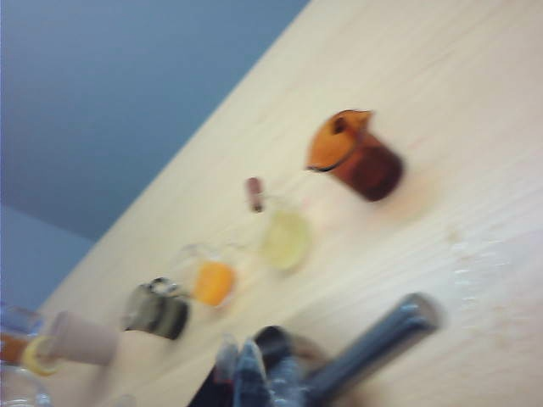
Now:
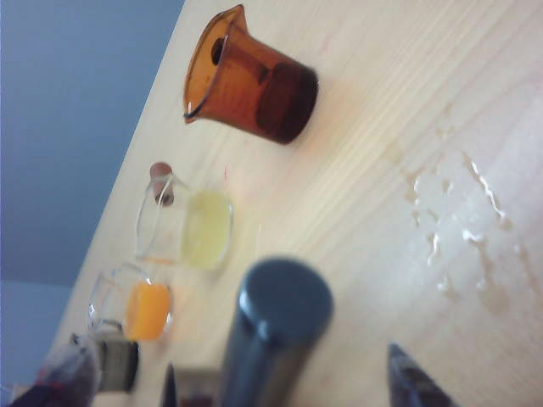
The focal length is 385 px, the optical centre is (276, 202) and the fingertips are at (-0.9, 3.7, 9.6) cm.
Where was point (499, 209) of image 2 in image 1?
[519, 293]
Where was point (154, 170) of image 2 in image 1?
[249, 184]
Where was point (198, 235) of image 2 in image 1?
[280, 242]
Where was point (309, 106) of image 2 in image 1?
[394, 183]
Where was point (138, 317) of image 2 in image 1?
[208, 286]
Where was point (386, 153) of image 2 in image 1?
[449, 238]
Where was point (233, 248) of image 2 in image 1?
[306, 259]
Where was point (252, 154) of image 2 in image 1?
[334, 196]
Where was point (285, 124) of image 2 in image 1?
[375, 190]
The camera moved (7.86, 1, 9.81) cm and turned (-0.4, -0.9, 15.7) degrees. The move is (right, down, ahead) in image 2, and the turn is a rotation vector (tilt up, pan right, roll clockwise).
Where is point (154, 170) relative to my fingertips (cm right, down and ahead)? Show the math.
Same point in image 1: (249, 184)
Lens distortion: small
Corrected for the turn = (249, 184) rotated by (0.4, 0.9, -15.7) degrees = (251, 189)
Disparity in x = 251 - 154 = 97 px
Pixels from centre = 251 - 276 = -25 px
Depth = (focal length * move right - pixels from centre * move ahead) / disparity = (385 * 7.86 - (-25) * 9.81) / 97 = (3026.1 - (-245.25)) / 97 = 3271.35 / 97 = 33.7 cm
Right of the camera = (x - centre x) * depth / focal length = (154 - 276) * 33.7 / 385 = -10.7 cm
Down from the camera = (y - centre y) * depth / focal length = (170 - 202) * 33.7 / 385 = -2.8 cm
From the fingertips = (right, down, depth) - fingertips = (-10.7, -2.8, 33.7) - (-0.9, 3.7, 9.6) = (-9.8, -6.5, 24.1) cm
Is that point where the fingertips would close? no
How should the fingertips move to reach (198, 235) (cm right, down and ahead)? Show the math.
Same point in image 1: (280, 242)
Lens distortion: small
Corrected for the turn = (280, 242) rotated by (0.4, 0.9, -15.7) degrees = (296, 236)
Disparity in x = 296 - 198 = 98 px
Pixels from centre = 296 - 276 = 20 px
Depth = (focal length * move right - pixels from centre * move ahead) / disparity = (385 * 7.86 - 20 * 9.81) / 98 = (3026.1 - 196.2) / 98 = 2829.9 / 98 = 28.9 cm
Right of the camera = (x - centre x) * depth / focal length = (198 - 276) * 28.9 / 385 = -5.9 cm
Down from the camera = (y - centre y) * depth / focal length = (235 - 202) * 28.9 / 385 = 2.5 cm
From the fingertips = (right, down, depth) - fingertips = (-5.9, 2.5, 28.9) - (-0.9, 3.7, 9.6) = (-5.0, -1.2, 19.3) cm
Is that point where the fingertips would close? no
